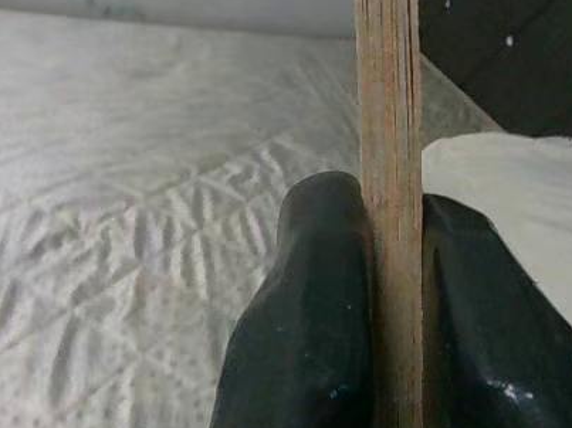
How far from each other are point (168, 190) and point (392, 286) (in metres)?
0.752

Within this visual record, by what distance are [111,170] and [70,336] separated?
0.302m

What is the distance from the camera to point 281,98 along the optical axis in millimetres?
1106

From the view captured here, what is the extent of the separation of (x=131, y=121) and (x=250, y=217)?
30.4cm

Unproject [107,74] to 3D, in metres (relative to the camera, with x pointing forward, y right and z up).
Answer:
(1.080, -0.325, 0.258)

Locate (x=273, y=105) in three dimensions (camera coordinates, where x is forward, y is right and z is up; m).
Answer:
(1.077, -0.022, 0.204)

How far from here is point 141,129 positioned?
3.063 ft

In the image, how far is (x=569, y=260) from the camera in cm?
60.0

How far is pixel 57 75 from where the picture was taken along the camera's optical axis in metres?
1.045

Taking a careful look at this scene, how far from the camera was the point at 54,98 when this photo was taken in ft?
3.201

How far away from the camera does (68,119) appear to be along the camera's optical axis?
0.927m

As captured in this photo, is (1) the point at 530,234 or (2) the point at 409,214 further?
(1) the point at 530,234

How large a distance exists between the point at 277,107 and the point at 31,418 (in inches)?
27.40

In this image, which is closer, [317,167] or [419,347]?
[419,347]

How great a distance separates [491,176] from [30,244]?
574 millimetres

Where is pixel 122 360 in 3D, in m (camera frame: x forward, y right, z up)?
(0.574, -0.152, -0.137)

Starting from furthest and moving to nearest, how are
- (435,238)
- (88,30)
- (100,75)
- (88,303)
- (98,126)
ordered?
1. (88,30)
2. (100,75)
3. (98,126)
4. (88,303)
5. (435,238)

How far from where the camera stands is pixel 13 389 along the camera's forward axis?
53.8 centimetres

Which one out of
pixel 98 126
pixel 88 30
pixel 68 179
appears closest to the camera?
pixel 68 179

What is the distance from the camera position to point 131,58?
45.65 inches

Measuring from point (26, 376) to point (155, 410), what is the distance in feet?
0.391

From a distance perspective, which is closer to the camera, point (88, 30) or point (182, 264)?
point (182, 264)

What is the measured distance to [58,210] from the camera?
29.32 inches
